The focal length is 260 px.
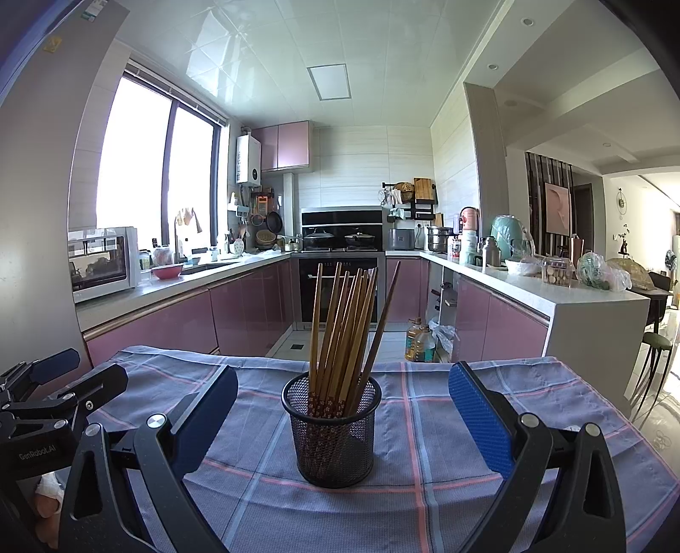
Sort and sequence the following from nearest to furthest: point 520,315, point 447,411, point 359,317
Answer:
1. point 359,317
2. point 447,411
3. point 520,315

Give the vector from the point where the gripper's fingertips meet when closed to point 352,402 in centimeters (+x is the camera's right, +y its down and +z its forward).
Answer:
(0.9, 6.5, 10.2)

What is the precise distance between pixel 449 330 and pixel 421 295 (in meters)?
0.837

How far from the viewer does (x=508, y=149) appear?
2497 mm

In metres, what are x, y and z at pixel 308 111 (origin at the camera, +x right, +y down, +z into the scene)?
(-0.339, -1.876, 2.189)

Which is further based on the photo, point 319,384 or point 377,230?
point 377,230

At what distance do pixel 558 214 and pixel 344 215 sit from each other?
2.929m

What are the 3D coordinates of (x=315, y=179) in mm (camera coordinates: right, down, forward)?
(-294, -1332, 2820)

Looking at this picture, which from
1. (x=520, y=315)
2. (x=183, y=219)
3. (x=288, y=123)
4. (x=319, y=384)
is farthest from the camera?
(x=288, y=123)

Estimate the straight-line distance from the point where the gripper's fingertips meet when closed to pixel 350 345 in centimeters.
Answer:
13.2

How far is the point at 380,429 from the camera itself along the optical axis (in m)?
0.287

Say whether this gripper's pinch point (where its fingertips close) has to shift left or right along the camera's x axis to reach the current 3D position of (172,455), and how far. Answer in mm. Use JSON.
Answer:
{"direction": "left", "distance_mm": 53}

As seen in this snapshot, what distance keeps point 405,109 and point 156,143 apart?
229.6 centimetres

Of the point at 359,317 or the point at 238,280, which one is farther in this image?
the point at 238,280

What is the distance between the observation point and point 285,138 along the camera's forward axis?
97.47 inches

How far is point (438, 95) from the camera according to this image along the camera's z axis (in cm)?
173.6

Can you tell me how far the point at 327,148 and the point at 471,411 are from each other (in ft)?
10.401

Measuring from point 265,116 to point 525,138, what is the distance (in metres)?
3.041

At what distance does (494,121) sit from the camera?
139.7cm

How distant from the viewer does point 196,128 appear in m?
1.741

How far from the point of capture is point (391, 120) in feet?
7.922

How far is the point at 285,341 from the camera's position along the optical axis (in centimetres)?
236.7

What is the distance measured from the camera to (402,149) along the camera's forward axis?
2633 mm

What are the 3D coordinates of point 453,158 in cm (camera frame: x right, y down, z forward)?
(100.9, -122.3, 197.2)

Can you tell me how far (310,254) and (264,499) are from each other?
235.3cm

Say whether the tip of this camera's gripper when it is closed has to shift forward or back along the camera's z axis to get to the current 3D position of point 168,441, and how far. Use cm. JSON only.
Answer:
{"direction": "back", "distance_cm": 7.1}

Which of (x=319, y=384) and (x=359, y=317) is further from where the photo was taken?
(x=359, y=317)
